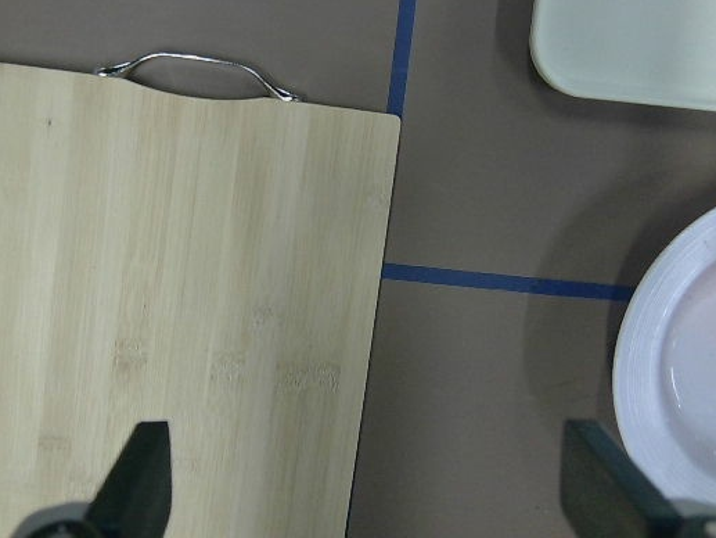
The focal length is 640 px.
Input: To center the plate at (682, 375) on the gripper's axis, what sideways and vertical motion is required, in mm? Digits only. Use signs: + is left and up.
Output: -235, -82
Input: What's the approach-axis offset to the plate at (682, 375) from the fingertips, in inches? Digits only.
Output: 10.2
